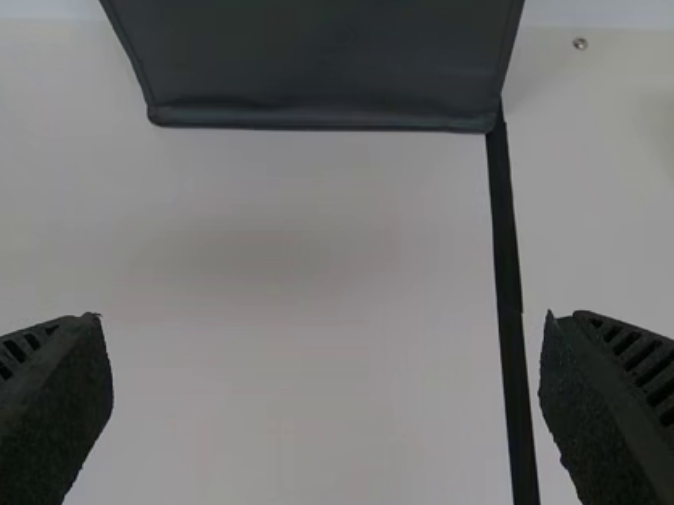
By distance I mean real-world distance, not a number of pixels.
direct distance pixel (147, 246)–pixel (415, 439): 25 cm
closer to camera (pixel (341, 174) vs pixel (658, 449)): Pixel (658, 449)
camera range to pixel (148, 483): 42 cm
depth at pixel (624, 282): 47 cm
pixel (171, 242) distance to camera: 50 cm
shallower of pixel (415, 439) and pixel (147, 246): Pixel (415, 439)
